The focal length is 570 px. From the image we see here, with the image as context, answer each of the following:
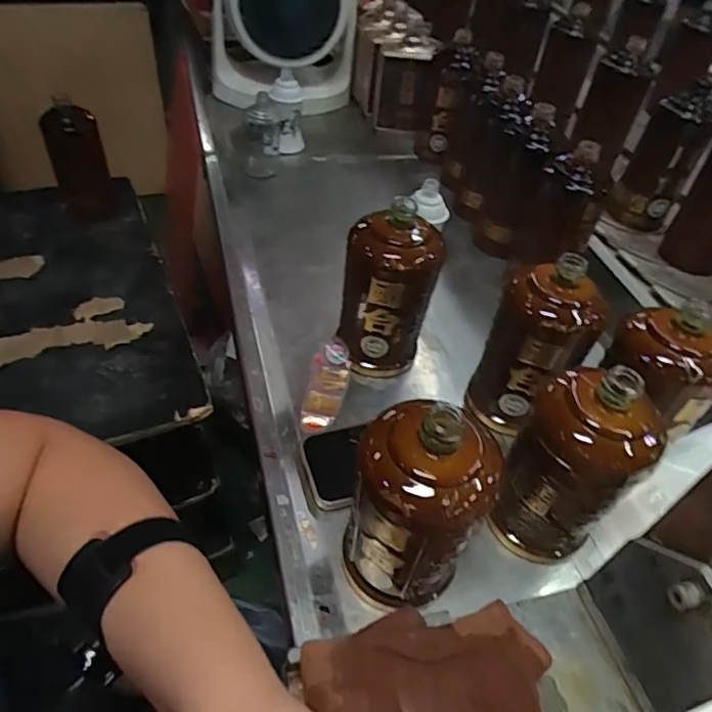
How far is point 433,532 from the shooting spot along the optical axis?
343 millimetres

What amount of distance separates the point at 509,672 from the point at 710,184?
2.131 feet

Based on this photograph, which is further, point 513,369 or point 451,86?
point 451,86

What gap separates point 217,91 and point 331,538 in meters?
0.80

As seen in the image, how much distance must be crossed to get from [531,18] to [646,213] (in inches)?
18.95

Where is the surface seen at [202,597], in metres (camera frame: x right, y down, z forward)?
(-0.075, 0.118, 0.280)

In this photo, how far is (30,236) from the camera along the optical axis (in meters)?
0.91

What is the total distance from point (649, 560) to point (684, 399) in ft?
0.47

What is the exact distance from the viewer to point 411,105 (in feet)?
3.06

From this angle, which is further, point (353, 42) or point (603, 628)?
point (353, 42)

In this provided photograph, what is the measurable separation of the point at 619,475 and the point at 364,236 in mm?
298

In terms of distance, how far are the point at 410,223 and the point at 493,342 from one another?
137mm

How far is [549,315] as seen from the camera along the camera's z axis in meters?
0.49

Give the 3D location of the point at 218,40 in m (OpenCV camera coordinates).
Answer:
(-0.248, -0.569, 1.034)

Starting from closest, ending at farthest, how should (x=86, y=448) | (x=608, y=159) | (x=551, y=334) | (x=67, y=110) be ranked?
(x=86, y=448) < (x=551, y=334) < (x=67, y=110) < (x=608, y=159)

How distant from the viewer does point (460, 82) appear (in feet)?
2.77

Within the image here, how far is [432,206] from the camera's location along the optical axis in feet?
2.23

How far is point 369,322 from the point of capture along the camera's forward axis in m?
0.56

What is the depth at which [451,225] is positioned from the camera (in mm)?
845

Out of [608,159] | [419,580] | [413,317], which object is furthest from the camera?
[608,159]

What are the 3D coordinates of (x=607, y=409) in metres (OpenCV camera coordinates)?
(0.173, 0.037, 0.394)

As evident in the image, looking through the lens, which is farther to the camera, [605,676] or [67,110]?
[67,110]

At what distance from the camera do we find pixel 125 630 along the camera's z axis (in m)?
0.27
